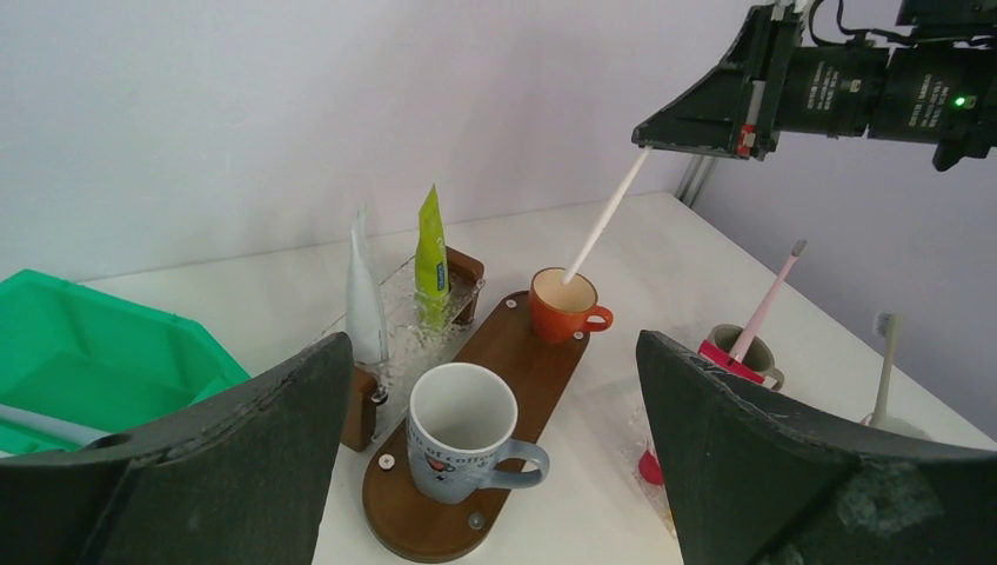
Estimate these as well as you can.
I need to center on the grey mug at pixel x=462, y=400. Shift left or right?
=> Left.
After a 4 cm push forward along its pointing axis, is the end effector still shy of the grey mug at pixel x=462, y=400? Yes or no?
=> Yes.
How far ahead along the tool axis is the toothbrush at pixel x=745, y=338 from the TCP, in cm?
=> 20.5 cm.
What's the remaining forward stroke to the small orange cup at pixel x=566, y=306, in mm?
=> 219 mm.
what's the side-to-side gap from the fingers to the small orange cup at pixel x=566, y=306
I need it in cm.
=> Right: 6.6 cm.
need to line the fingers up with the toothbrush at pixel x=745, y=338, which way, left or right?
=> Right.
